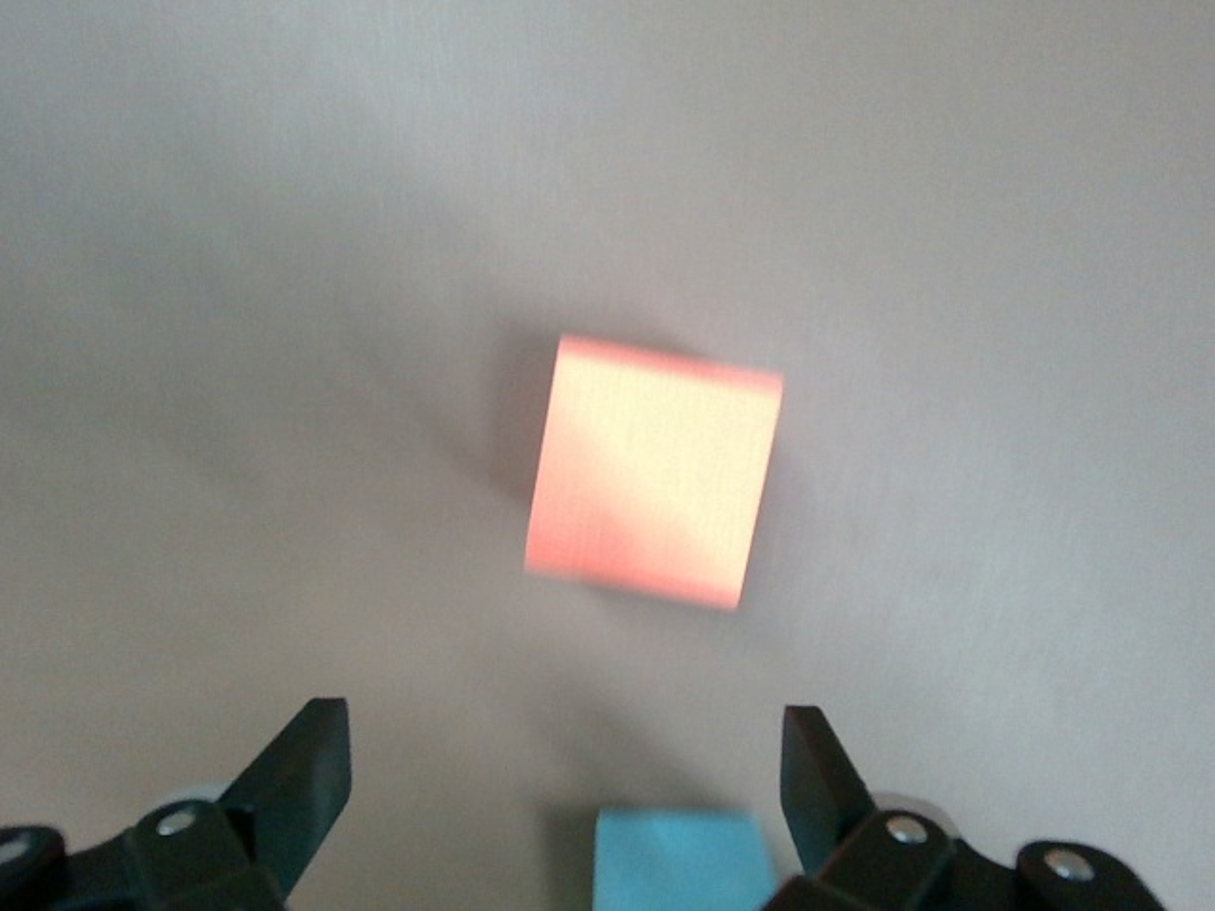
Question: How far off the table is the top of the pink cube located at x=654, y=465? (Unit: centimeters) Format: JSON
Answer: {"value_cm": 6.3}

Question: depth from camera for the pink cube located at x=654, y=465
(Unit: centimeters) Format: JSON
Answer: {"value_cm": 19.0}

